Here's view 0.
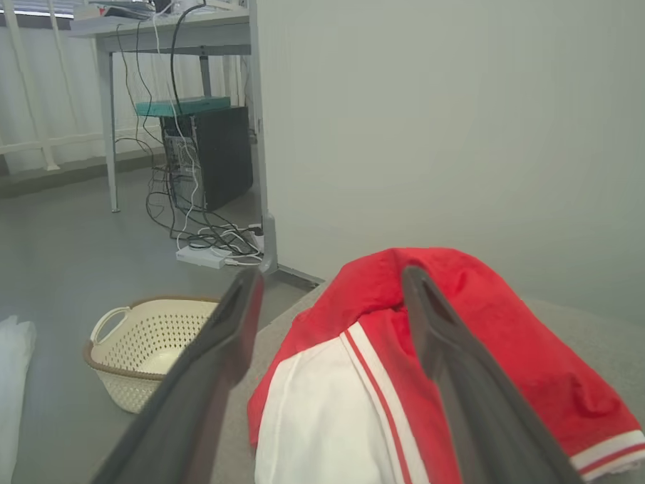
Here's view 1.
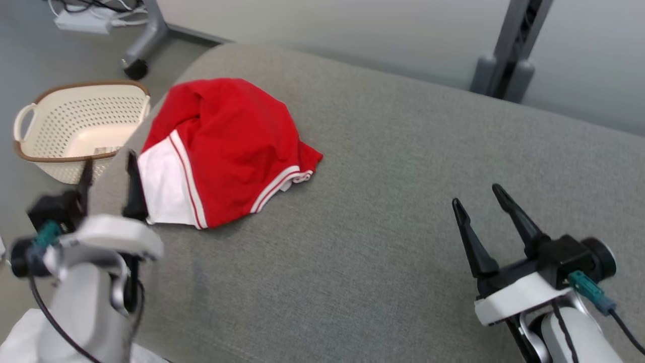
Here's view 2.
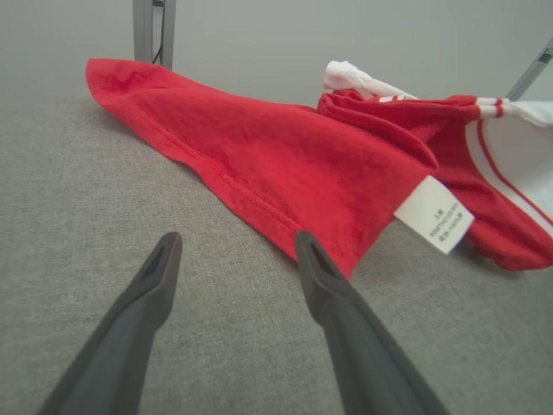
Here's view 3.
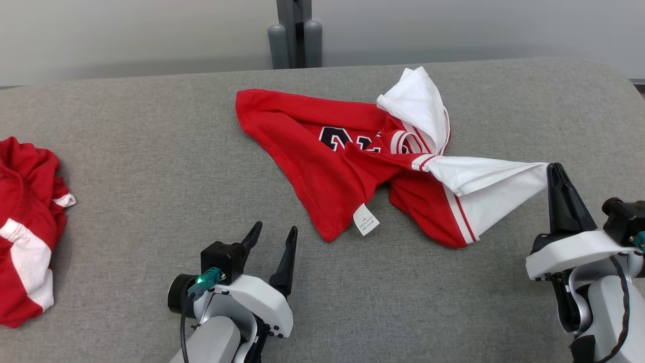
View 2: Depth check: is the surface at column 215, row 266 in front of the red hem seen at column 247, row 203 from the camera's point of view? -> yes
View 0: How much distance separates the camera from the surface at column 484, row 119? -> 63 cm
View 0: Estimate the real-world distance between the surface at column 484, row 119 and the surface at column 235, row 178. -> 128 cm
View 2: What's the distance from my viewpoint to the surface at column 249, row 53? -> 57 cm
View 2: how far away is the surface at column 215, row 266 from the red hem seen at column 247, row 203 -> 5 cm
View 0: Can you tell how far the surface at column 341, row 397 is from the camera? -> 22 cm
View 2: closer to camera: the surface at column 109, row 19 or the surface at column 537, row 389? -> the surface at column 537, row 389
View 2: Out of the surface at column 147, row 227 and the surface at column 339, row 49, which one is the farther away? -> the surface at column 339, row 49
